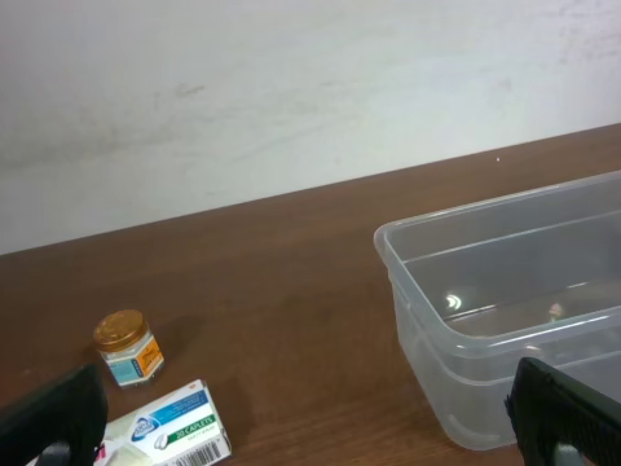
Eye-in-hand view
If the jar were pushed directly away from the centre of the photo, which way would it move in the image, left or right?
left
If the jar were pushed farther away from the gripper in the camera view, which side of the gripper would it end up on, left or right?
left
